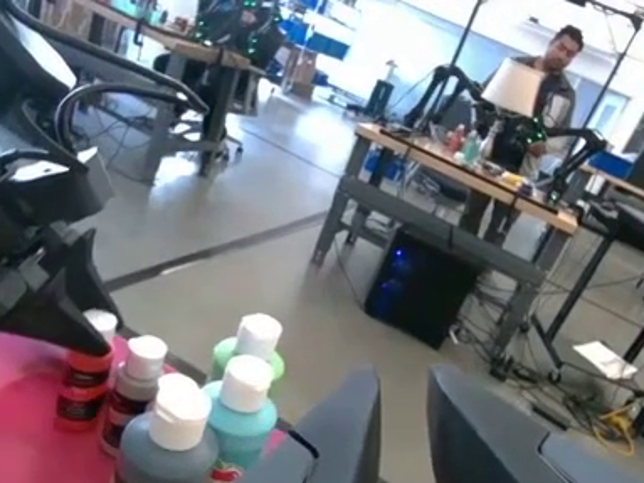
Prompt: What is the distance between the white cap at (184, 404) and the bottle at (168, 451), measured point to point? Measure in mm.
Response: approx 25 mm

Prompt: How far away from the viewer does the white cap at (184, 404) sit? Measure in mm.
Response: The camera is 271 mm from the white cap at (184, 404).

Prompt: Tell me if the white cap at (184, 404) is wider than 50 mm.
Response: No

Prompt: What's the camera's distance to the bottle at (168, 451)? Measure in mm.
Response: It's 272 mm away.

